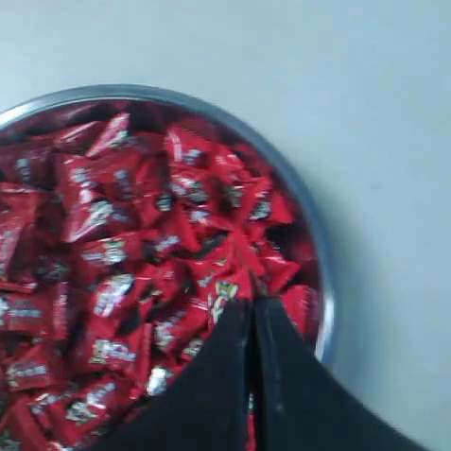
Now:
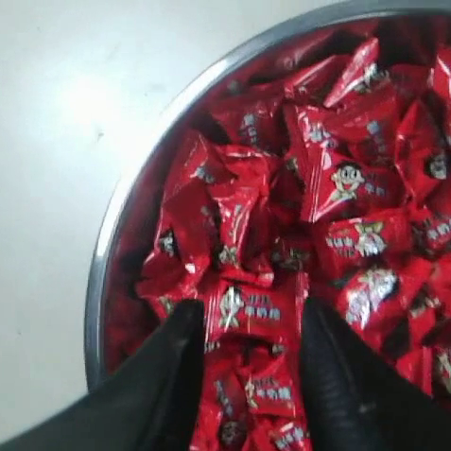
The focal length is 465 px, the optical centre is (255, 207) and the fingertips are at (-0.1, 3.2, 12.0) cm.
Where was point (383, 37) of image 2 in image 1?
[133, 113]
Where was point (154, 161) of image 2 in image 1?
out of view
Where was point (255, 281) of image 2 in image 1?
[20, 289]
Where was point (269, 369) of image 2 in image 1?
[28, 354]
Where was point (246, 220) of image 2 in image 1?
[15, 242]
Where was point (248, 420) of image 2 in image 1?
[9, 397]
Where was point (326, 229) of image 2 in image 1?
[82, 247]
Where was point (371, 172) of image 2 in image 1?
[118, 205]
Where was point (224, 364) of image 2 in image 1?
out of view
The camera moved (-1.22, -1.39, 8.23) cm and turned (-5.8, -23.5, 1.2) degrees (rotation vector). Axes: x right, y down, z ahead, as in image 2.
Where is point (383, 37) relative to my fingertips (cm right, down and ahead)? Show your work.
Match in image 1: (133, 113)
Lens distortion: small
Corrected for the turn = (133, 113) rotated by (5.8, 23.5, -1.2) degrees = (324, 66)
Parallax in x = 324 - 383 = -59 px
Pixels from centre = 324 - 255 = 69 px
Depth = (focal length * move right - pixels from centre * move ahead) / parallax = (465 * (-1.22) - 69 * 8.23) / (-59) = (-567.3 - 567.87) / (-59) = -1135.17 / (-59) = 19.2 cm
Right of the camera = (x - centre x) * depth / focal length = (383 - 255) * 19.2 / 465 = 5.3 cm
Down from the camera = (y - centre y) * depth / focal length = (37 - 207) * 19.2 / 465 = -7.0 cm
Offset = (right, down, depth) - fingertips = (5.3, -7.0, 19.2) - (-0.1, 3.2, 12.0) = (5.4, -10.2, 7.2) cm
Between the fingers? no
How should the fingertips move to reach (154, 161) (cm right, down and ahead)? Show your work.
Match in image 1: out of view, so can't triangulate
Depth by eye: about 20.1 cm
Right of the camera = (x - centre x) * depth / focal length = (154 - 255) * 20.1 / 465 = -4.4 cm
Down from the camera = (y - centre y) * depth / focal length = (161 - 207) * 20.1 / 465 = -2.0 cm
Offset = (right, down, depth) - fingertips = (-4.4, -2.0, 20.1) - (-0.1, 3.2, 12.0) = (-4.3, -5.2, 8.1) cm
Between the fingers? no
